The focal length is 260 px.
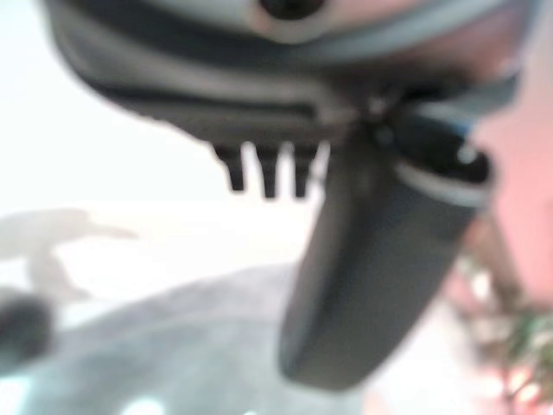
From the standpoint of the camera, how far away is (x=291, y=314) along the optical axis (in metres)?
0.083

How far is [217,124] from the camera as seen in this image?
2.60 inches

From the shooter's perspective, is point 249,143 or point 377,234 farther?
point 249,143

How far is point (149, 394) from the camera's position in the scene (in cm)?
13.3

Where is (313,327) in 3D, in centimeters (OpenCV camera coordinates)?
(0.7, 3.1, 7.3)

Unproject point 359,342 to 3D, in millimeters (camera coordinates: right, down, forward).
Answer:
(20, 35, 73)

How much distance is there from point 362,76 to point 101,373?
0.555ft

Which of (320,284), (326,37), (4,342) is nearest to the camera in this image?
(326,37)

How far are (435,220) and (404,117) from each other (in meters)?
0.021

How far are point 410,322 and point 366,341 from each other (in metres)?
0.014

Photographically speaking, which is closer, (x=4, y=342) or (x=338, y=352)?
(x=338, y=352)

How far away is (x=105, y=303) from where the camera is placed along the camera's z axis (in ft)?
0.625

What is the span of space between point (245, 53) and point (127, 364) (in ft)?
0.527

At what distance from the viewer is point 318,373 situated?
0.087 meters

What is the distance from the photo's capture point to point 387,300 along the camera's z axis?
6.0cm

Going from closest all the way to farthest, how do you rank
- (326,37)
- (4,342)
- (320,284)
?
1. (326,37)
2. (320,284)
3. (4,342)

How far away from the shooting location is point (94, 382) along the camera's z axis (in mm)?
125

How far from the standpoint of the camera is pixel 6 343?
112 millimetres

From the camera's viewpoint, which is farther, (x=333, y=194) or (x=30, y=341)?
(x=30, y=341)

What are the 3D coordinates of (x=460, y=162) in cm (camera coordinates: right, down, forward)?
(3.3, -1.0, 5.1)

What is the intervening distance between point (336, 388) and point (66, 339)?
0.143 metres

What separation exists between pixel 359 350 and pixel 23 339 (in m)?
0.152

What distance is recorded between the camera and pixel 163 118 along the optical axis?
0.063m
